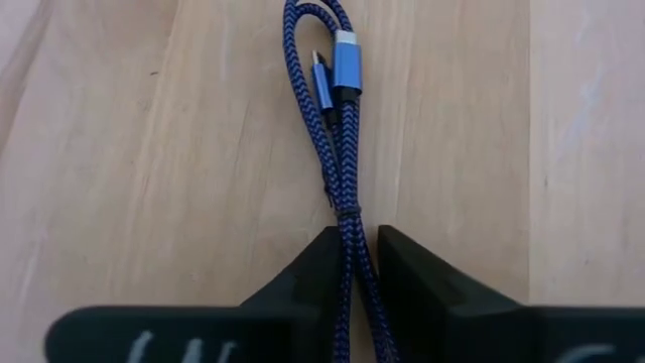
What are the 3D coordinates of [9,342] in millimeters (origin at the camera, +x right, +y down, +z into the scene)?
(-87, 44, 89)

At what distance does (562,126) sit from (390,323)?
0.276 ft

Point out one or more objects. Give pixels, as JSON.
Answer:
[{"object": "thin tie", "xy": [348, 227]}]

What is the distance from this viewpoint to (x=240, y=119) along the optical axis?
0.329 ft

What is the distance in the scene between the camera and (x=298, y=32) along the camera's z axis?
0.106 metres

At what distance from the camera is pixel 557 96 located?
107mm

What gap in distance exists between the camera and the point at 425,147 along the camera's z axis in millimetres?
102

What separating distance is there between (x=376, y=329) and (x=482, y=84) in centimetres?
8.4

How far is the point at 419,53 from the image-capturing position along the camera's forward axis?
10.8 centimetres

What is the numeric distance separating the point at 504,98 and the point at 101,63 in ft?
0.436

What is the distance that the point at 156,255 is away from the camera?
94 millimetres

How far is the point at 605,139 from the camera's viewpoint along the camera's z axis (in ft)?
0.343

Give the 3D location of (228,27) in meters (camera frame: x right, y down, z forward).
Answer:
(-0.032, -0.052, 0.108)

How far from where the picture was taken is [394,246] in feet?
0.281

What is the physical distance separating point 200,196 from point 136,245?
0.023 m
